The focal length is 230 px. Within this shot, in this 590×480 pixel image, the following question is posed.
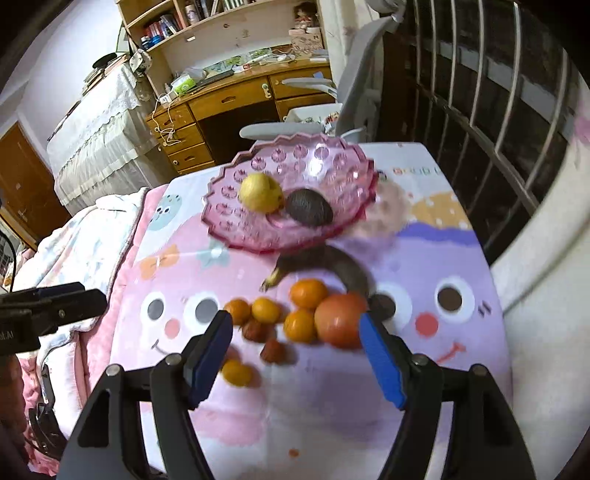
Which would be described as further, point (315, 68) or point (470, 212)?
point (315, 68)

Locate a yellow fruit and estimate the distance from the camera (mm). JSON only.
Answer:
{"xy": [260, 192], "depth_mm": 336}

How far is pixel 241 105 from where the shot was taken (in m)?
1.038

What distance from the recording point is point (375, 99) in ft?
2.016

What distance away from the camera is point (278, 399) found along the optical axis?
0.232 meters

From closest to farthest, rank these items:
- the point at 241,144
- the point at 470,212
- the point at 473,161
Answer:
the point at 473,161 < the point at 470,212 < the point at 241,144

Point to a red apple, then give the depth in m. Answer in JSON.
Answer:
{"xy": [340, 319], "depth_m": 0.213}

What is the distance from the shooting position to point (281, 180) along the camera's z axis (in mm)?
420

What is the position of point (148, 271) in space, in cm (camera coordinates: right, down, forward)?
(-29.8, 3.5, 38.4)

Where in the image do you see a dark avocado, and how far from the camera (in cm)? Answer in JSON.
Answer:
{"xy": [309, 211], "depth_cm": 30.8}

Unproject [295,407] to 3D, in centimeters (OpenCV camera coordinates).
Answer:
(0.0, 18.0, 22.3)

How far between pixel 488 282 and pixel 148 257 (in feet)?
2.036

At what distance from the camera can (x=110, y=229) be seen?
71.6 cm

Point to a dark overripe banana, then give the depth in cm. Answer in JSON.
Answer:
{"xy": [332, 259], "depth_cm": 29.0}

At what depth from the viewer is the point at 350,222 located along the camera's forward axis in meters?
0.261

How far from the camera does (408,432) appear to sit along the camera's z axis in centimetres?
4.3

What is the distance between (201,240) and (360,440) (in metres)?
0.402

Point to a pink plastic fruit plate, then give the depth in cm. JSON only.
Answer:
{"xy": [343, 174], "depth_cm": 36.3}

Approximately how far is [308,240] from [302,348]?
0.132 meters

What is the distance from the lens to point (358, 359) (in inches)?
9.47

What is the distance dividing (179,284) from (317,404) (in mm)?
287

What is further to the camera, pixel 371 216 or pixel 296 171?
pixel 296 171
